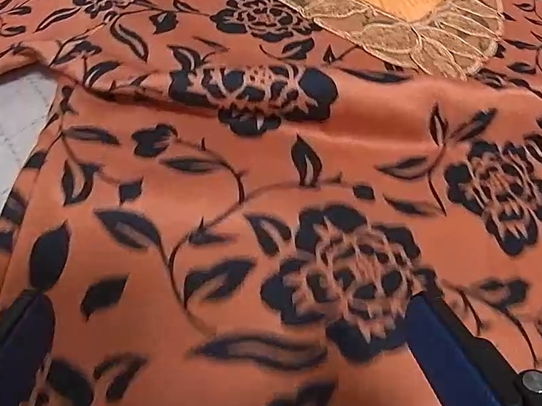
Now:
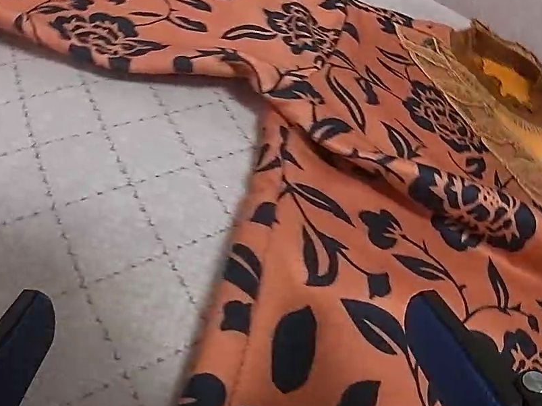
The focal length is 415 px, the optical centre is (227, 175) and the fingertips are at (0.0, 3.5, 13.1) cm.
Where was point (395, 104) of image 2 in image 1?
[199, 22]
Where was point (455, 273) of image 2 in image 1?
[236, 161]
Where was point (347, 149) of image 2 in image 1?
[108, 84]
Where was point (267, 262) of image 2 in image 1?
[32, 196]
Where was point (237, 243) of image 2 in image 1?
[13, 188]
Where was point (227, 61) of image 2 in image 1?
[17, 53]
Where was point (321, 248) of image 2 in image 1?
[79, 173]
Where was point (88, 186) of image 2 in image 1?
out of view
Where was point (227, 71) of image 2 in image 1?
[24, 60]
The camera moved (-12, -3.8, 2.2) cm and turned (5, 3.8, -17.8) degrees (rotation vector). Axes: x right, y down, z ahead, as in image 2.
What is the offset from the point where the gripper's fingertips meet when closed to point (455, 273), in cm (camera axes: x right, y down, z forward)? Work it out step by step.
Match in image 1: (236, 161)
Lens distortion: too large to triangulate
Depth by eye ≈ 17.6 cm
Right of the camera ≈ 11.1 cm
Down from the camera ≈ 4.8 cm
From the fingertips = (right, down, depth) - fingertips = (11.1, 4.8, 17.6) - (0.0, 3.5, 13.1) = (11.1, 1.3, 4.5) cm
Between the fingers? no
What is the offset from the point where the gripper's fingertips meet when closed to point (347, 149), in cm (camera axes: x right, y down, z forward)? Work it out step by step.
Match in image 1: (108, 84)
Lens distortion: small
With the camera's turn undone = (108, 84) rotated by (-5, -3.8, 17.8) degrees = (109, 83)
Parallax in x = 109 - 347 = -238 px
Pixels from centre = 109 - 227 = -118 px
Depth = (focal length * move right - pixels from centre * move ahead) / parallax = (415 * (-12) - (-118) * 2.2) / (-238) = (-4980 - (-259.6)) / (-238) = -4720.4 / (-238) = 19.8 cm
Right of the camera ≈ 5.9 cm
Down from the camera ≈ -1.3 cm
From the fingertips = (right, down, depth) - fingertips = (5.9, -1.3, 19.8) - (0.0, 3.5, 13.1) = (5.9, -4.8, 6.7) cm
Between the fingers? no
